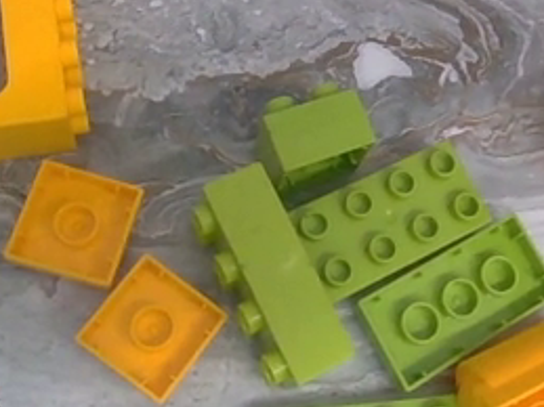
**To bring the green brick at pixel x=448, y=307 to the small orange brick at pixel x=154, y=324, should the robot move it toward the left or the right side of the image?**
left

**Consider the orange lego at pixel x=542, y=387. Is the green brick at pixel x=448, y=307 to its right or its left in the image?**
left

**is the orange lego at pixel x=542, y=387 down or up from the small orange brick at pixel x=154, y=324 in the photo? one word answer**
down

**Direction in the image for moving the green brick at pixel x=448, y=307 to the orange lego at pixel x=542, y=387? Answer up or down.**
down

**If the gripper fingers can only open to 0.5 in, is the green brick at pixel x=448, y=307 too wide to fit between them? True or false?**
true

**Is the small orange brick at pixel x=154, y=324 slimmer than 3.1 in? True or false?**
true

